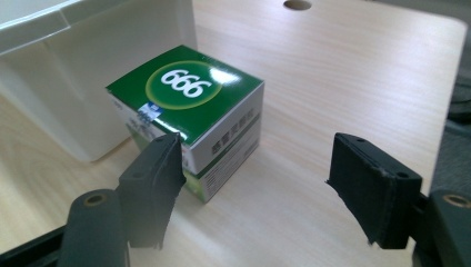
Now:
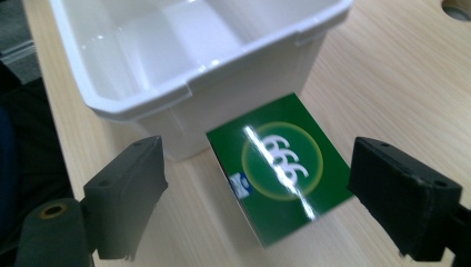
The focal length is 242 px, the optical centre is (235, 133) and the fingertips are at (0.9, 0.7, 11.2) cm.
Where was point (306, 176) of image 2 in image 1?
[209, 85]
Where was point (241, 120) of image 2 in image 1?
[138, 69]
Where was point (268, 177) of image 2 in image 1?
[175, 96]
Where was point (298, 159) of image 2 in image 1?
[199, 78]
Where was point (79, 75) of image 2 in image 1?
out of view
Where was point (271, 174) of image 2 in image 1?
[177, 93]
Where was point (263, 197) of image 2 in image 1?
[175, 110]
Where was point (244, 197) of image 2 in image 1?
[157, 116]
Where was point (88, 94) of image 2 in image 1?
out of view
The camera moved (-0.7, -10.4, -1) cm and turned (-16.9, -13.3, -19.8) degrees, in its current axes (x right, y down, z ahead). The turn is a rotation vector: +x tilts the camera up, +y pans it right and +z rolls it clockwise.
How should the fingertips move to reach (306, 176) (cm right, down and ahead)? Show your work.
Same point in image 1: (209, 85)
Lens distortion: small
Without the rotation = (209, 85) rotated by (16.9, 13.3, 19.8) degrees = (299, 7)
Disparity in y = 7 - 176 = -169 px
Pixels from centre = 7 - 133 = -126 px
Depth = (focal length * move down - pixels from centre * move ahead) / disparity = (242 * (-10.4) - (-126) * (-1)) / (-169) = (-2516.8 - 126) / (-169) = -2642.8 / (-169) = 15.6 cm
Right of the camera = (x - centre x) * depth / focal length = (306 - 235) * 15.6 / 242 = 4.6 cm
Down from the camera = (y - centre y) * depth / focal length = (176 - 133) * 15.6 / 242 = 2.8 cm
From the fingertips = (right, down, depth) - fingertips = (4.6, 2.8, 15.6) - (0.9, 0.7, 11.2) = (3.7, 2.1, 4.4) cm
Would the fingertips close on that exact spot? no
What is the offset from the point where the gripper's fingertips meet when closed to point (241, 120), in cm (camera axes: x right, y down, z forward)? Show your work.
Same point in image 1: (138, 69)
Lens distortion: small
Without the rotation = (138, 69) rotated by (16.9, 13.3, 19.8) degrees = (231, -33)
Disparity in y = -33 - 120 = -153 px
Pixels from centre = -33 - 133 = -166 px
Depth = (focal length * move down - pixels from centre * move ahead) / disparity = (242 * (-10.4) - (-166) * (-1)) / (-153) = (-2516.8 - 166) / (-153) = -2682.8 / (-153) = 17.5 cm
Right of the camera = (x - centre x) * depth / focal length = (241 - 235) * 17.5 / 242 = 0.4 cm
Down from the camera = (y - centre y) * depth / focal length = (120 - 133) * 17.5 / 242 = -0.9 cm
From the fingertips = (right, down, depth) - fingertips = (0.4, -0.9, 17.5) - (0.9, 0.7, 11.2) = (-0.5, -1.6, 6.3) cm
Would the fingertips close on that exact spot? no
